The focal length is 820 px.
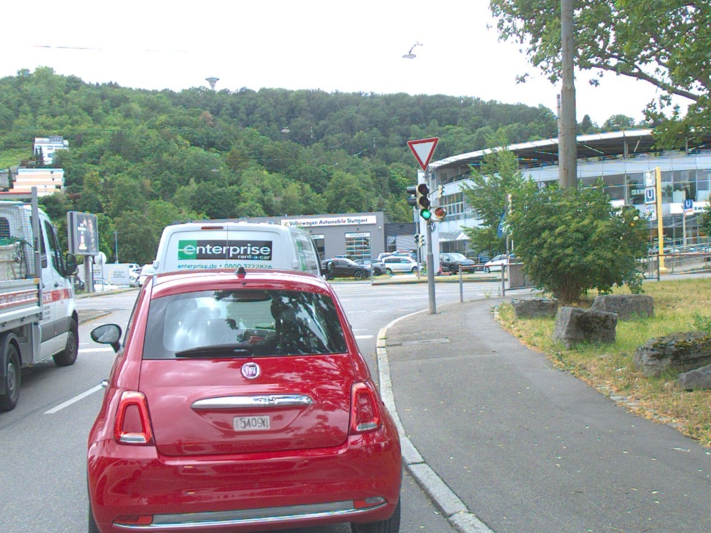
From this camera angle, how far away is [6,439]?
7.43 meters

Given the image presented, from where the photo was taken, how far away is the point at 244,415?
398 centimetres

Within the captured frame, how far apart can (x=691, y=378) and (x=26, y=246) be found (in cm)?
770

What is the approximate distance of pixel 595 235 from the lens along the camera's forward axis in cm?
1749

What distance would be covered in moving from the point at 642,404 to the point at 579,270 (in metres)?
10.0

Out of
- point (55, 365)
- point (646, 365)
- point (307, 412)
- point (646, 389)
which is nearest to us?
point (307, 412)

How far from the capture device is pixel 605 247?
17473 mm

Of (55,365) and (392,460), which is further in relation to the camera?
(55,365)

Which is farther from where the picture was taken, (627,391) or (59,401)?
(59,401)

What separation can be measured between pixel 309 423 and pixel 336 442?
16 cm

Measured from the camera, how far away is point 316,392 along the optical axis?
13.4ft

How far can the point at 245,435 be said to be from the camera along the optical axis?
3.88 meters

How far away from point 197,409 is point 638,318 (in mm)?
12041

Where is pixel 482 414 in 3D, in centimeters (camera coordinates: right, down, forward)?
(120, 133, 773)

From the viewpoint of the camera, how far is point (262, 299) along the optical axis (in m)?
4.42

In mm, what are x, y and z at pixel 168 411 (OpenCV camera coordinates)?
(-892, 663, 3945)

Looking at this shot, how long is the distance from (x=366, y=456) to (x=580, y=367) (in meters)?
6.41

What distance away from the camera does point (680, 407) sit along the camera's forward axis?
24.5ft

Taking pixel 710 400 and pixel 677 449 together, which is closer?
pixel 677 449

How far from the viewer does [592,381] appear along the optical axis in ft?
29.9

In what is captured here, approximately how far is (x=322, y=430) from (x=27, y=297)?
256 inches

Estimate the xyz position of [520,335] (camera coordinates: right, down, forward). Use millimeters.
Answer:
(2688, 1076, 13359)

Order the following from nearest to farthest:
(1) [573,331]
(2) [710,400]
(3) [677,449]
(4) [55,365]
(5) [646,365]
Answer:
(3) [677,449]
(2) [710,400]
(5) [646,365]
(1) [573,331]
(4) [55,365]
